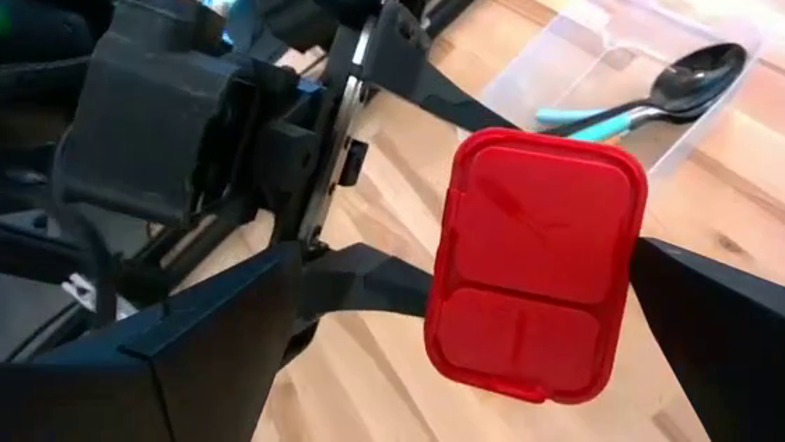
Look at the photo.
the red lid aperture needed: 5 centimetres
true length of the red lid: 6 centimetres
the red lid vs the spoon at [696, 79] closest: the red lid
